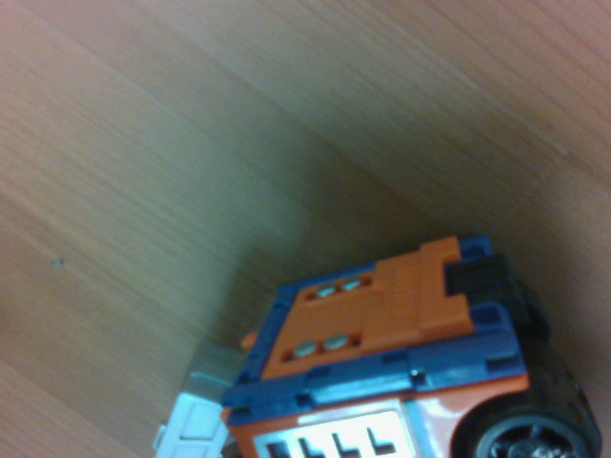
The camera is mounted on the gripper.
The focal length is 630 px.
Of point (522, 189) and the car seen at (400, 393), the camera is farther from point (522, 189).
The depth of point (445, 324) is 9.4 centimeters.
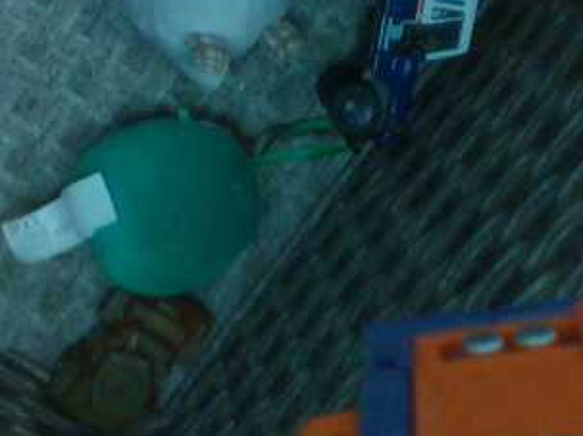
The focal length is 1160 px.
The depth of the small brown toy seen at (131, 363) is 53.1 centimeters.
